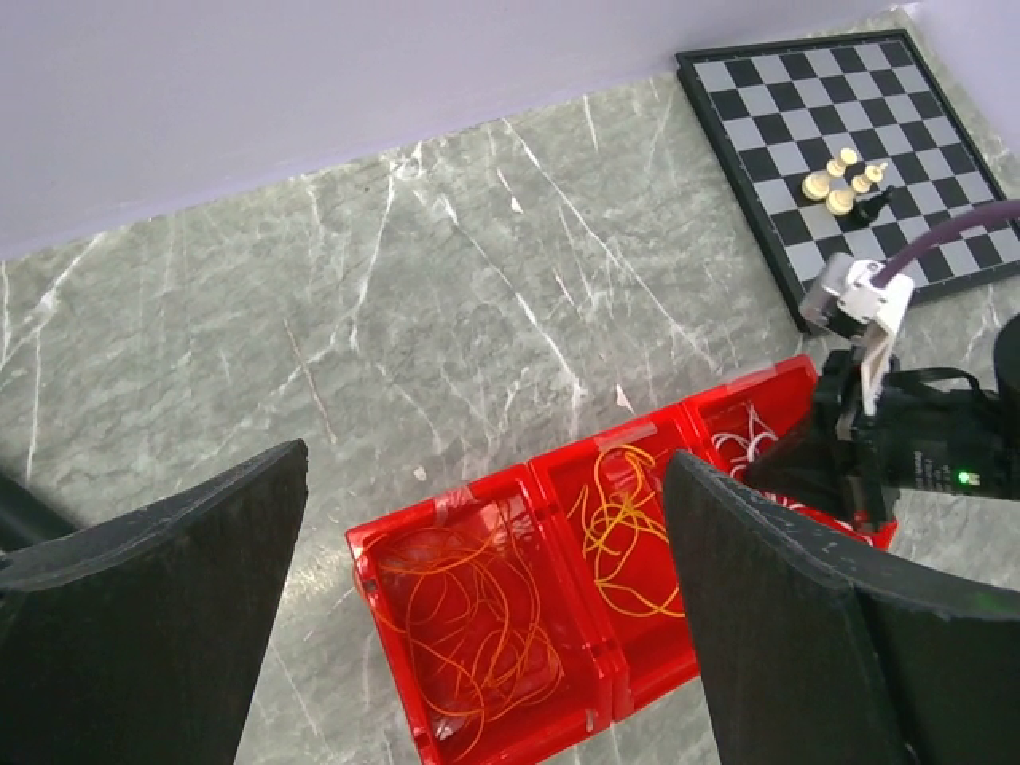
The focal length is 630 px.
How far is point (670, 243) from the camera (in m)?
0.578
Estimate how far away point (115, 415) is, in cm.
43.4
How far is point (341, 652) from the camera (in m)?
0.419
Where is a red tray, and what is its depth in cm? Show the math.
Position in the image: (501, 490)
Edges: (390, 666), (578, 594)
Apparent span = √((578 - 390)² + (666 - 594)²) = 201 px
True span ≈ 11.9 cm
Depth = focal length · true span / apparent span = 630 · 11.9 / 201 = 37.3 cm
